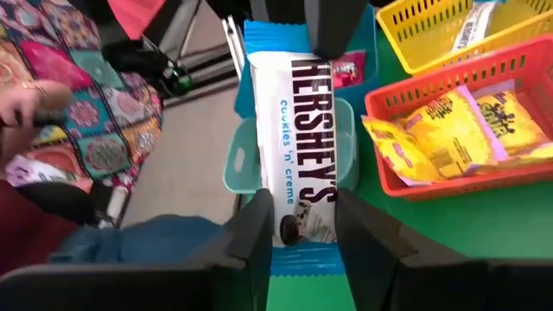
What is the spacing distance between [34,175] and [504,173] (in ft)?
6.58

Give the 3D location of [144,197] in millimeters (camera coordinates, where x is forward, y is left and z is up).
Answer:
(1857, 861, -285)

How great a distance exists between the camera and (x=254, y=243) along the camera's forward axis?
64 mm

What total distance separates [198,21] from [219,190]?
1891mm

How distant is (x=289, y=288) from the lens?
29.5 cm

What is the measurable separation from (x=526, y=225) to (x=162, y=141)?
2104mm

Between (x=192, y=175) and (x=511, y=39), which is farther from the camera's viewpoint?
(x=192, y=175)

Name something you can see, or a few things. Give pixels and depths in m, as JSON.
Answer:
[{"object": "red packet", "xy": [347, 66], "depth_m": 0.374}, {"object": "teal tray", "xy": [238, 164], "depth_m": 0.352}, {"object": "yellow tray", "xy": [449, 31], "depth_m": 0.331}, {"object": "blue tray", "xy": [363, 43], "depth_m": 0.389}, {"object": "orange tray", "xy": [484, 130], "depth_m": 0.244}]

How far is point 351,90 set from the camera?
29.0cm

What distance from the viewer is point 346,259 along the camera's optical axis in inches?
3.65

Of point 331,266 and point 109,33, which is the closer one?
point 331,266

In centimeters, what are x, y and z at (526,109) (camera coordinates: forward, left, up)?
(25.4, -23.0, 4.1)

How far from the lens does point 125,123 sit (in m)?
2.02

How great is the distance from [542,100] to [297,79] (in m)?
0.27

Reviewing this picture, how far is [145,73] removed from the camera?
1.791 feet

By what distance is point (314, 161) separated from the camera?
3.91 inches

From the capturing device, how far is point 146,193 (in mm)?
1870

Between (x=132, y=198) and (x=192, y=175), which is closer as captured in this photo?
(x=192, y=175)
